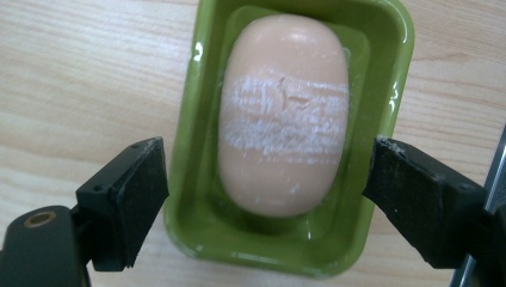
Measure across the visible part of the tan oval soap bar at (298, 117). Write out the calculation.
Actual span ≈ 5.3 cm
Opposite edges: (221, 109), (344, 122)
Apparent span = √((344 - 221)² + (122 - 109)²) = 124 px
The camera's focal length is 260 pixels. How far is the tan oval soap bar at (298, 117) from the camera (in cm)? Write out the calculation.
Depth = focal length · actual span / apparent span = 260 · 5.3 / 124 = 11.1 cm
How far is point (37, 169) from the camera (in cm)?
14.5
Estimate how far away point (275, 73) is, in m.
0.108
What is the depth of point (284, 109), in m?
0.104
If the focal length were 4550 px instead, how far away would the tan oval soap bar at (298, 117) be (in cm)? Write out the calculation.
Depth = focal length · actual span / apparent span = 4550 · 5.3 / 124 = 194.5 cm
